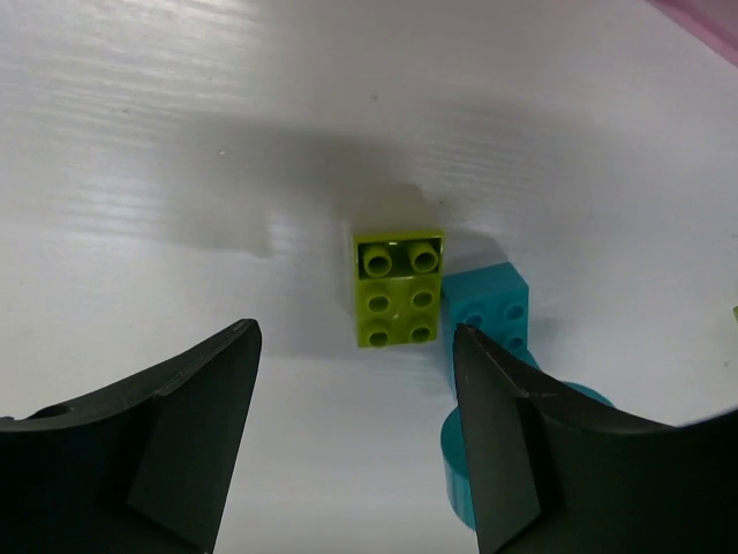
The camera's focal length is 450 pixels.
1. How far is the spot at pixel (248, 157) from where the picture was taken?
15.0 centimetres.
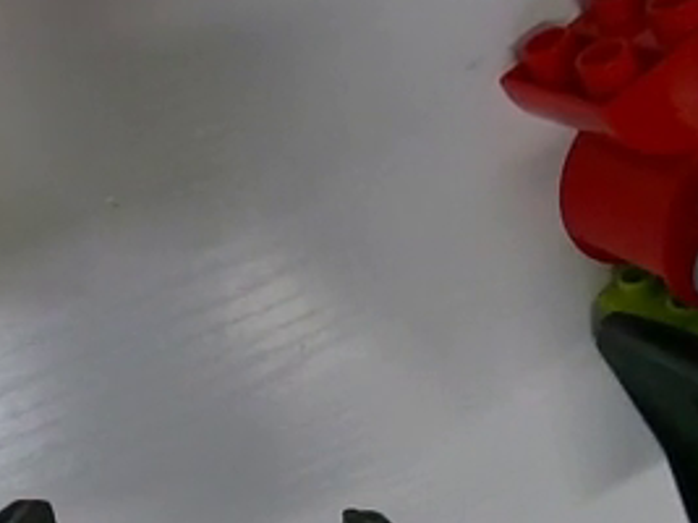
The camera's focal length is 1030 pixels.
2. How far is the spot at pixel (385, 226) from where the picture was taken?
20.7 centimetres.
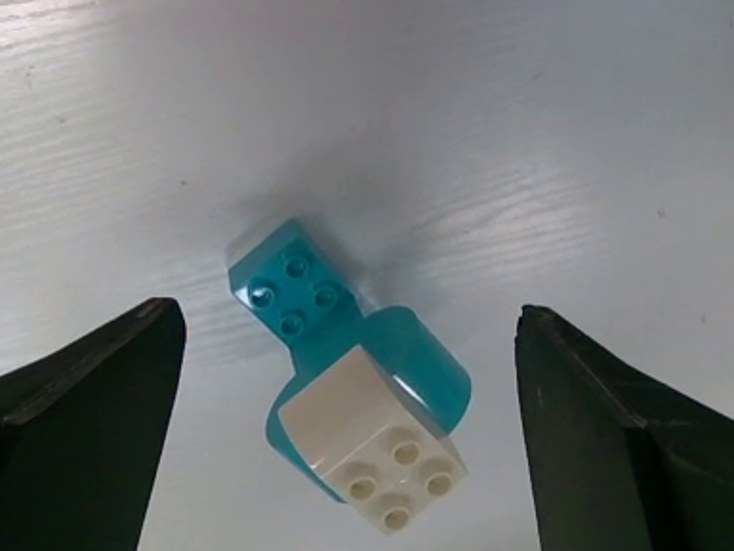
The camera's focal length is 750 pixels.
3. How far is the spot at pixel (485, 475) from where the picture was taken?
35.3 centimetres.
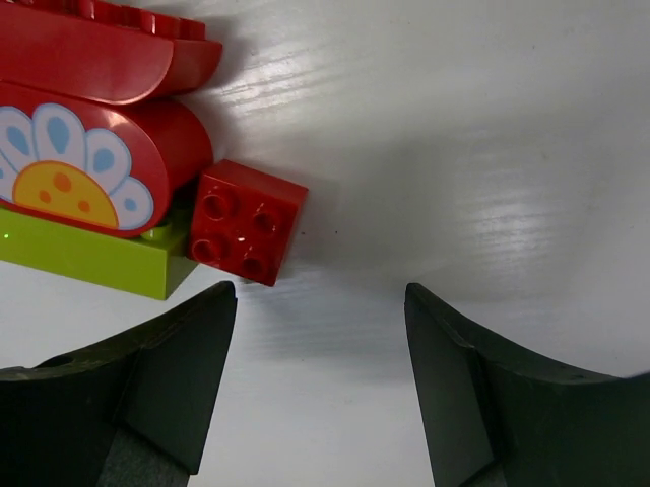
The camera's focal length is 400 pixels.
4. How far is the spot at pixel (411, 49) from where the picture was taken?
11.8 centimetres.
